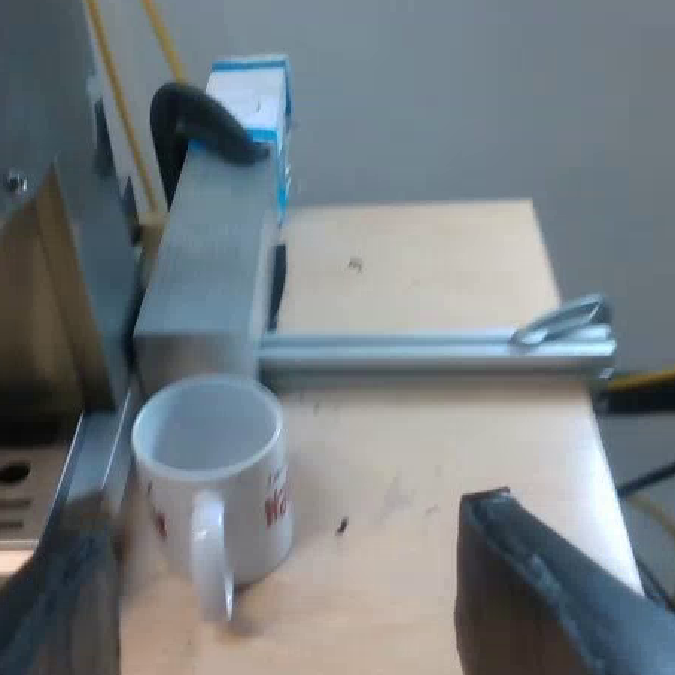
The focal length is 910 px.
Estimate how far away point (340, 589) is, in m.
0.512
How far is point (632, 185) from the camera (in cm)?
131.9
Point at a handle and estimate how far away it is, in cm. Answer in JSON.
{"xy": [212, 577], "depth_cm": 44.5}
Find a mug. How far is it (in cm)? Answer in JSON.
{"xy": [209, 447], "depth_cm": 53.8}
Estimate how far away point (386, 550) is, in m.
0.530
